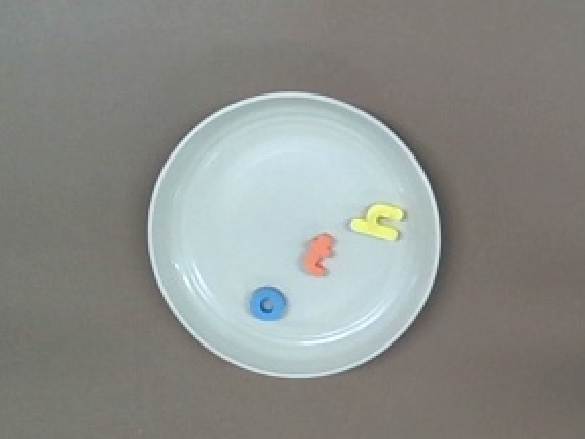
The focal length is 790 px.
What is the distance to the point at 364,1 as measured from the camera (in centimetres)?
52.8

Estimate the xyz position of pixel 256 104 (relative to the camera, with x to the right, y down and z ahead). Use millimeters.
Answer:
(-22, -76, 533)

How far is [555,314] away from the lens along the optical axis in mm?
548

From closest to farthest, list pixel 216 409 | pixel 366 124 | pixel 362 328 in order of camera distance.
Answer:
1. pixel 366 124
2. pixel 362 328
3. pixel 216 409

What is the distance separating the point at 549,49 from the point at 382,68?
114 mm

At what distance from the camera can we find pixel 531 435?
1.863 feet

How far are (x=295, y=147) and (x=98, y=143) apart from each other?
0.456 feet

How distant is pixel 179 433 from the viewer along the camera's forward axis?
0.608m

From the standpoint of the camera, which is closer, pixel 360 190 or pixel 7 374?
pixel 360 190

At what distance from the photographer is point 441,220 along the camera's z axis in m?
0.548

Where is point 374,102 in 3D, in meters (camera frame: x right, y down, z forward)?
(0.057, -0.080, 0.540)

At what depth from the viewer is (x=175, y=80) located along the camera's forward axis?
1.830ft

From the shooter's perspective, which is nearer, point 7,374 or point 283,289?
point 283,289

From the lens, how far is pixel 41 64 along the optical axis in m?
0.570

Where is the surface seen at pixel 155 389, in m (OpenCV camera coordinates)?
(-0.100, 0.126, 0.604)

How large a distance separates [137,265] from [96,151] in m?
0.085

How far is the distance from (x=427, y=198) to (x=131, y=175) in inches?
8.25

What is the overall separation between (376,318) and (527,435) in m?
0.147

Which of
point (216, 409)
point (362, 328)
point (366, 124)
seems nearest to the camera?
point (366, 124)

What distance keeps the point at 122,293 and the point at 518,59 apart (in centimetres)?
32.7

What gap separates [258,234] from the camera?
565 millimetres

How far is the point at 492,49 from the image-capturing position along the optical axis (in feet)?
1.710

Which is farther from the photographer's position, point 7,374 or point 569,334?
point 7,374
